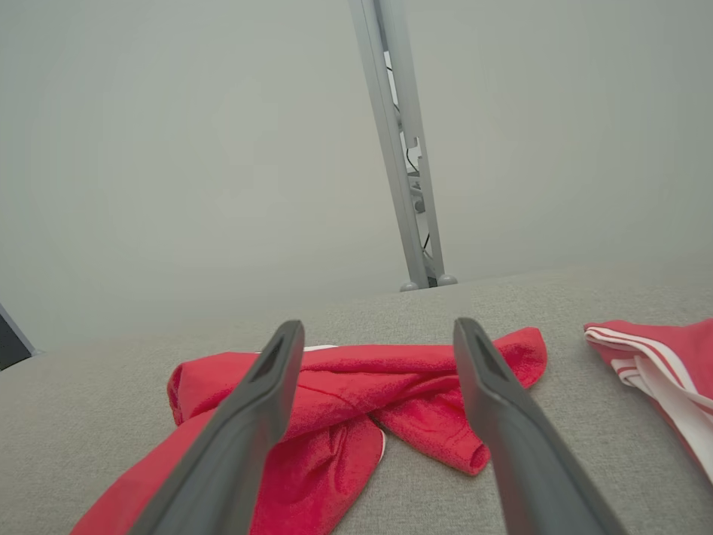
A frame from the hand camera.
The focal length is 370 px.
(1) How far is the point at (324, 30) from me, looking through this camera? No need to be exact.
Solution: approx. 23 in
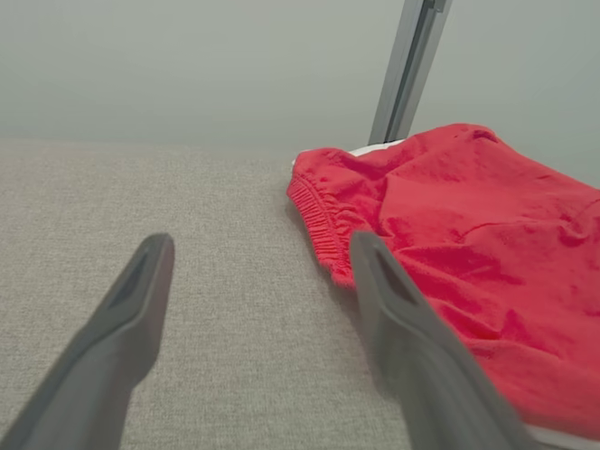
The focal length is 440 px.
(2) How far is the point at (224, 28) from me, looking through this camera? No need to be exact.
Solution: approx. 24 in
